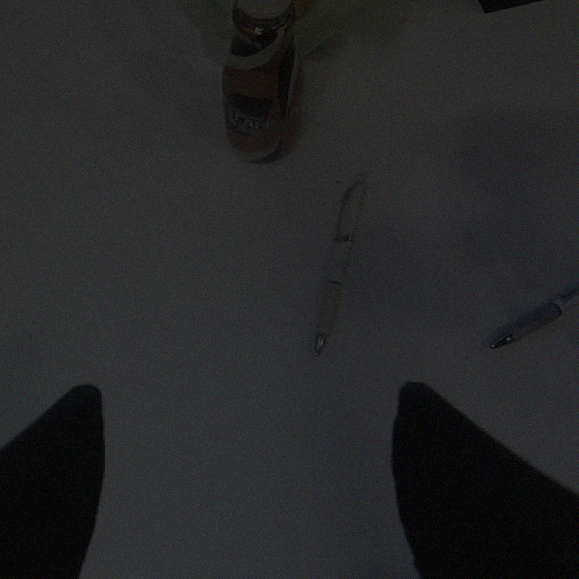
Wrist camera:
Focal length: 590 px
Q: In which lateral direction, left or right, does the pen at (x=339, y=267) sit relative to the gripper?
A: Right
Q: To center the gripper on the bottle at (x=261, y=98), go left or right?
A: Right
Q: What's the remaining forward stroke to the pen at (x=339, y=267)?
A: 12 inches
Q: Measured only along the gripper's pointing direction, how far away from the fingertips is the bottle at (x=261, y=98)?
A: 12 inches
